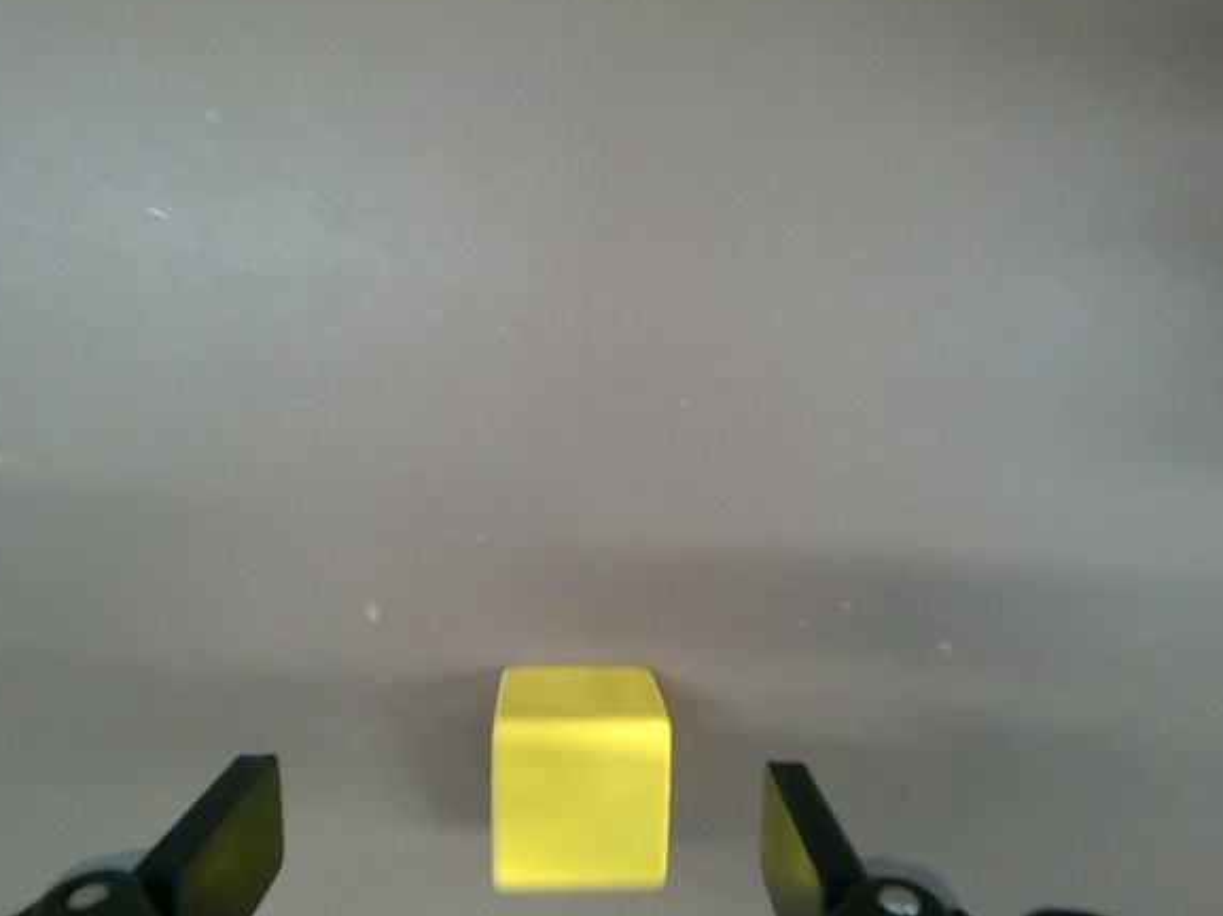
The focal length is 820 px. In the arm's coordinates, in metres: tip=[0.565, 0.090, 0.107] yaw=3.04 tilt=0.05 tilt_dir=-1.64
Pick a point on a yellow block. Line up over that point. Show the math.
Yellow block: at (581, 732)
Where the gripper would land: (549, 640)
Error right in the picture ≈ 0.010 m
Error up in the picture ≈ -0.014 m
Picture right, in the arm's axes = (cos(yaw), sin(yaw)) = (cos(3.04), sin(3.04)) = (-0.995, 0.101)
Picture up, in the arm's axes = (-sin(yaw), cos(yaw)) = (-0.101, -0.995)
Move = error right * picture right + error up * picture up = 0.010 * (-0.995, 0.101) + (-0.014) * (-0.101, -0.995) = (-0.009, 0.015) m
New position = tip + move = (0.565, 0.090) + (-0.009, 0.015) = (0.556, 0.105) m
Distance to move = sqrt((-0.009)^2 + 0.015^2) = 0.017 m
Lined up before moving (within 0.02 m)? 0.017 < 0.02, so yes
